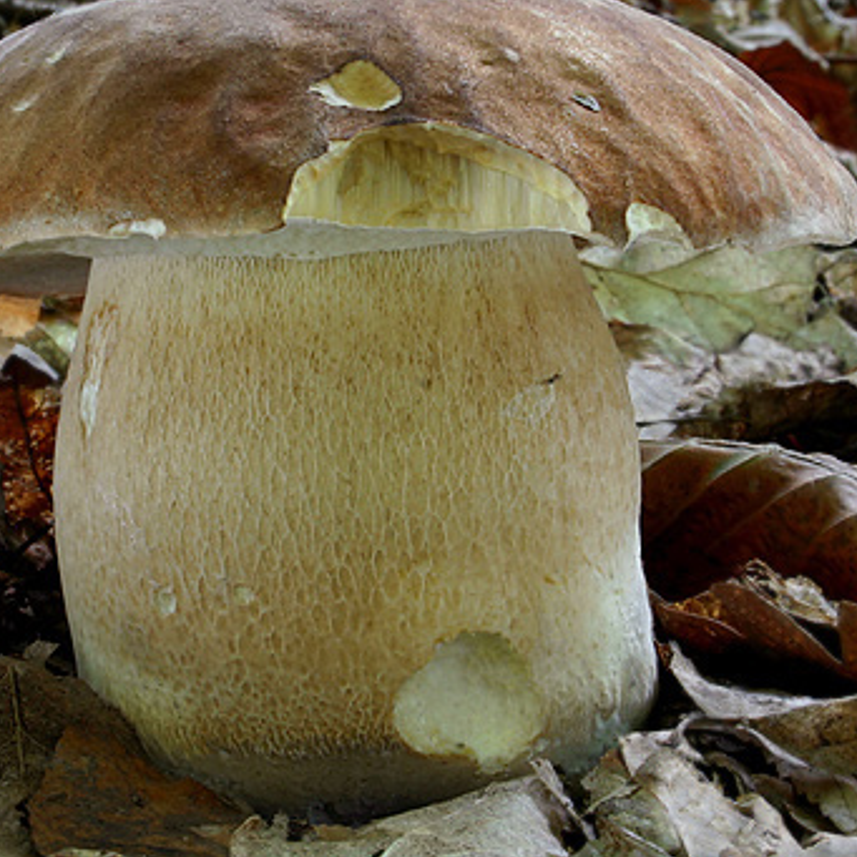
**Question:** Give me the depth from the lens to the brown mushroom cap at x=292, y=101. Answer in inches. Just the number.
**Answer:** 9.1

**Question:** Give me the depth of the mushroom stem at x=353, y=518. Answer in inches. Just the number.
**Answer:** 10.4

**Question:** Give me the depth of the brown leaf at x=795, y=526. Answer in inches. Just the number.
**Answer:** 13.2

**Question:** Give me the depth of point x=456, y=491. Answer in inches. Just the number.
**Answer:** 10.4

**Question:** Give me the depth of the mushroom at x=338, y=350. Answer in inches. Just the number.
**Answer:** 10.4

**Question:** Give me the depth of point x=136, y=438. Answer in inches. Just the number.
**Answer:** 10.7

